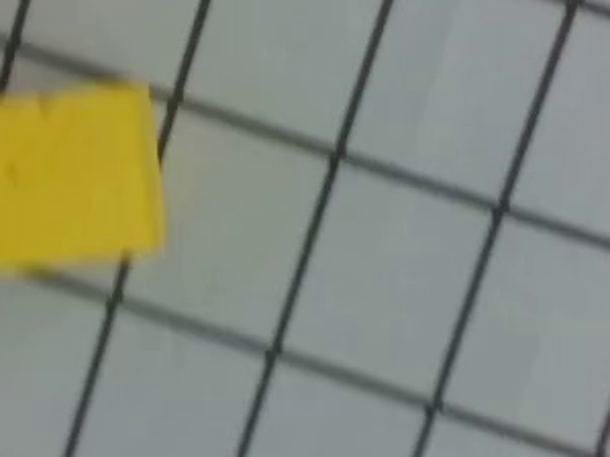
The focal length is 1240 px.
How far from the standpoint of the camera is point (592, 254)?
11.59 inches

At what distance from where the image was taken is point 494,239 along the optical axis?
29.5cm

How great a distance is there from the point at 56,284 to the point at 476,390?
0.341 ft

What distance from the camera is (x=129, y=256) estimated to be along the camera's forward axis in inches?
11.71

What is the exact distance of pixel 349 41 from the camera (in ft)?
0.955

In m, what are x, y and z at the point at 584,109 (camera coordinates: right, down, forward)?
(0.064, -0.027, 0.291)

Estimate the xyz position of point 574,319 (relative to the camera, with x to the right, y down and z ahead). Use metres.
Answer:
(0.063, 0.021, 0.296)

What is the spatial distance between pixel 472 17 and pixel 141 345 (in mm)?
110

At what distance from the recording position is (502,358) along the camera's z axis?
297 millimetres

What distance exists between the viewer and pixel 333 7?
0.291 m

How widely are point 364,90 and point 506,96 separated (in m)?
0.033

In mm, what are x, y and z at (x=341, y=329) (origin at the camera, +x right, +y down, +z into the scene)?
(9, 24, 297)

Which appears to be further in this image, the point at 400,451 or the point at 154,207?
the point at 400,451

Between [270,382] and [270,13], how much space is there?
3.45 inches

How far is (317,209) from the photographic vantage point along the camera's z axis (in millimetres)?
294

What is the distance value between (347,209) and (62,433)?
0.291 ft

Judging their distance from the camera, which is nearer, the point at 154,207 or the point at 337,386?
the point at 154,207

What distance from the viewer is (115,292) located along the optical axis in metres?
0.298

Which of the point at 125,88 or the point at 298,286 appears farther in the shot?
the point at 298,286

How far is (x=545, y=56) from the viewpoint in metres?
0.291

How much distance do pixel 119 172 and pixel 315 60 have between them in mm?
55
